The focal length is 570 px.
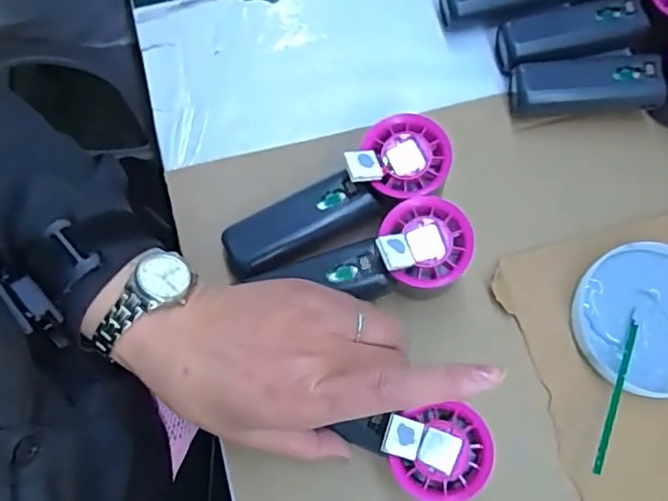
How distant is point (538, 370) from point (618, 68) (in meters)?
0.216

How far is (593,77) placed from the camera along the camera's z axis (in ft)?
1.311

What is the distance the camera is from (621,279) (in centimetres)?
38.0

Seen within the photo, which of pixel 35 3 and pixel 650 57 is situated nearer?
pixel 650 57

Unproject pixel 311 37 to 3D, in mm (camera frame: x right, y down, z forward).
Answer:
(-18, -166, 454)

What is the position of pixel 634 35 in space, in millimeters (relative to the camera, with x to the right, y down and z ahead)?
(215, -153, 410)

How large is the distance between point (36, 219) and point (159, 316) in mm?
81

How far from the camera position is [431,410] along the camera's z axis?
1.041ft

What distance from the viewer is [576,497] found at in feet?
1.133

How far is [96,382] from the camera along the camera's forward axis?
32.4 cm

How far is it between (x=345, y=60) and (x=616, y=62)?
196mm

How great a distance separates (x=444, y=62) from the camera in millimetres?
448

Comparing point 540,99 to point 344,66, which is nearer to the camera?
point 540,99

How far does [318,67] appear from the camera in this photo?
1.465ft

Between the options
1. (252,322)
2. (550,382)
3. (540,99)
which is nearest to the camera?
(252,322)

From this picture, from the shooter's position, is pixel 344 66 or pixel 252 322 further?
pixel 344 66

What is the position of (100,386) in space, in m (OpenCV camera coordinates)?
(-0.133, 0.078, 0.324)

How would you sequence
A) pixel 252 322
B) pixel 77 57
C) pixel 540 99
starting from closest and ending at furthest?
1. pixel 252 322
2. pixel 540 99
3. pixel 77 57

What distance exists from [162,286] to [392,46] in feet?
0.906

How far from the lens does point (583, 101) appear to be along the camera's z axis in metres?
0.403

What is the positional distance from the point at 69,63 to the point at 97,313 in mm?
680

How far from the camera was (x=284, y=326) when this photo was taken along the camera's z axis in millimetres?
284

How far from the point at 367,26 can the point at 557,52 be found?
0.479ft
